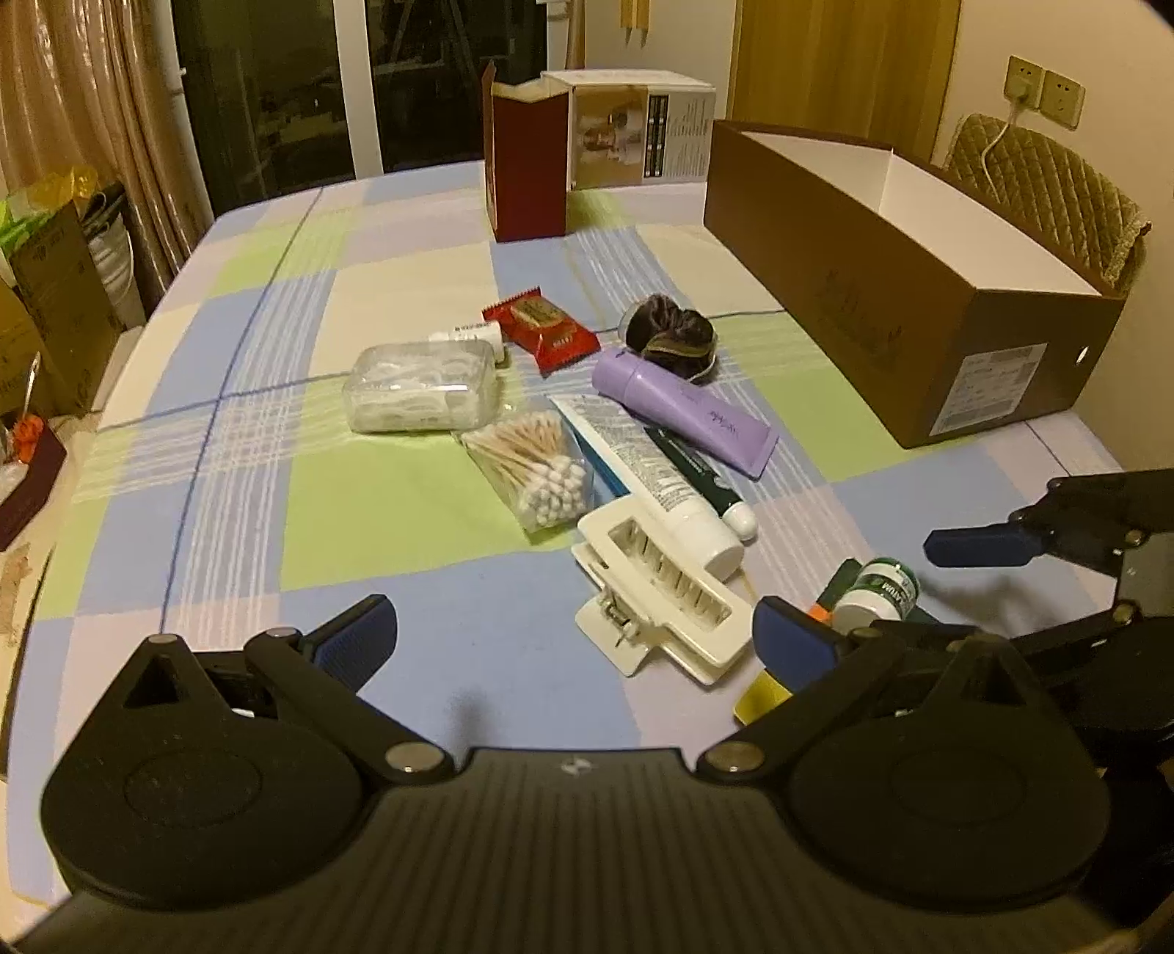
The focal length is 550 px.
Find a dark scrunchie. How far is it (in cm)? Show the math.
Location: (671, 335)
Edge pixels: (625, 313), (718, 360)
Size in pixels = √((718 - 625)² + (360 - 313)²) = 104 px
Real size ≈ 6.6 cm
Distance = focal length × real size / size in pixels = 550 × 6.6 / 104 = 34.9 cm
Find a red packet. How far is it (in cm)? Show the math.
Location: (539, 331)
Edge pixels: (523, 349), (560, 309)
Size in pixels = √((560 - 523)² + (349 - 309)²) = 54 px
Real size ≈ 3.6 cm
Distance = focal length × real size / size in pixels = 550 × 3.6 / 54 = 36.7 cm
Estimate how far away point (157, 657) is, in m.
0.07
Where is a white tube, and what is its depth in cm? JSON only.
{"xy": [646, 470], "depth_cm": 25.5}
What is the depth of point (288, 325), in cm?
39.3
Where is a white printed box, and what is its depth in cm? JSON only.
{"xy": [635, 136], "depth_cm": 54.9}
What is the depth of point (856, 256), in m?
0.30
